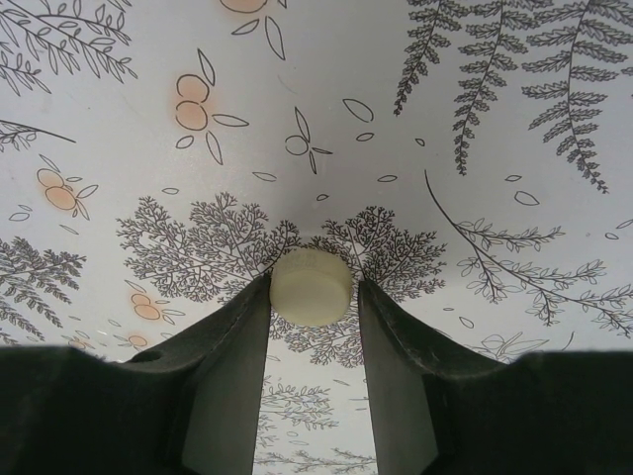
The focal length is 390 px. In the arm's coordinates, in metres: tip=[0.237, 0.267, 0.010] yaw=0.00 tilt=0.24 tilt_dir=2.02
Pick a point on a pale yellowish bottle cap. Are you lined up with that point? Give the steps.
Pale yellowish bottle cap: at (312, 287)
Going straight down, the gripper lands at: (313, 285)
Gap right in the picture: about 0.000 m
Gap up in the picture: about 0.010 m
Picture right, in the arm's axes = (cos(yaw), sin(yaw)) = (cos(0.00), sin(0.00)) = (1.000, 0.000)
Picture up, in the arm's axes = (-sin(yaw), cos(yaw)) = (0.000, 1.000)
Move = gap right * picture right + gap up * picture up = 0.000 * (1.000, 0.000) + 0.010 * (0.000, 1.000) = (0.000, 0.010) m
New position = tip + move = (0.237, 0.267) + (0.000, 0.010) = (0.237, 0.277) m
Distance to move = sqrt(0.000^2 + 0.010^2) = 0.010 m
Lined up (within 0.02 m)? 0.010 < 0.02, so yes
